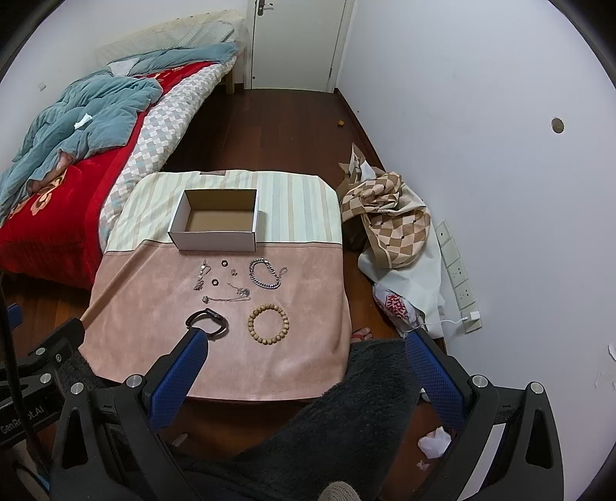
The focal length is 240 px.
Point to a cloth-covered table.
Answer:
(154, 285)

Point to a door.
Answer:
(297, 42)

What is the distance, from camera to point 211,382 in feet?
1.170

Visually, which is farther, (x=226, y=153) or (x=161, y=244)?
(x=226, y=153)

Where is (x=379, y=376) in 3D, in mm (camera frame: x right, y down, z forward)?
(112, 176, 321)

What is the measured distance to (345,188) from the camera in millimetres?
1009

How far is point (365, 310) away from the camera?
0.923 m

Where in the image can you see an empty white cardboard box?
(216, 220)

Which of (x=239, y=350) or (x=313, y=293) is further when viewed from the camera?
(x=313, y=293)

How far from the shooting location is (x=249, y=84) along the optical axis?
1861mm

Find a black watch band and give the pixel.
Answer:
(208, 321)

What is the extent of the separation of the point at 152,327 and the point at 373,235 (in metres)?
0.740

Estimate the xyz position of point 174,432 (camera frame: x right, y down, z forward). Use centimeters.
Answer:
(-47.6, 61.9, 59.2)

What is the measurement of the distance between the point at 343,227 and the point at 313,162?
1.944 ft

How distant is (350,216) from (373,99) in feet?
3.561

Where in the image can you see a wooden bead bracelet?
[268, 324]

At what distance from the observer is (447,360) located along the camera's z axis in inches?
2.98

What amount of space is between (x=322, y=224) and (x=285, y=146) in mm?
1110

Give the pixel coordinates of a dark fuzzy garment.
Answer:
[347,416]

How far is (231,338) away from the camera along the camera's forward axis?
402 millimetres

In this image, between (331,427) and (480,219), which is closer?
(331,427)

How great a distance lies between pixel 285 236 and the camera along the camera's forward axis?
20.65 inches

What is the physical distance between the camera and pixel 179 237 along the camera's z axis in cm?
42.7
